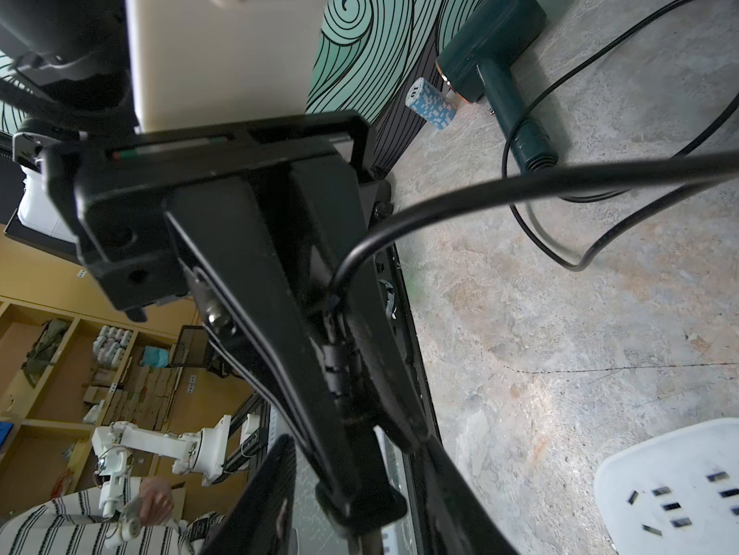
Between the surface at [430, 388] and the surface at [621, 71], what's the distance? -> about 0.337 meters
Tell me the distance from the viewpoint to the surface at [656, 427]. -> about 0.210 meters
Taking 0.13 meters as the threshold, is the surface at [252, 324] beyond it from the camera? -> no
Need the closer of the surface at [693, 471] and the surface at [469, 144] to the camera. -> the surface at [693, 471]
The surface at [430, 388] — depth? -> about 0.363 meters
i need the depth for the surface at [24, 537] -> about 0.706 meters
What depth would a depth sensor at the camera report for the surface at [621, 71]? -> about 0.296 meters
